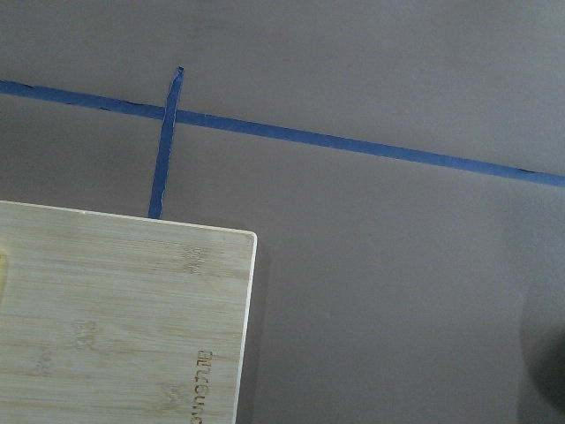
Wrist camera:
[INFO] sensor-to-point at (177, 246) distance (metres): 0.293
[INFO] depth at the point at (143, 352) (metres): 0.283
[INFO] farther from camera (the point at (35, 359) vs the point at (495, 69)): point at (495, 69)
[INFO] the point at (506, 406) depth estimate (metres): 0.333
[INFO] the point at (67, 174) depth estimate (metres): 0.296
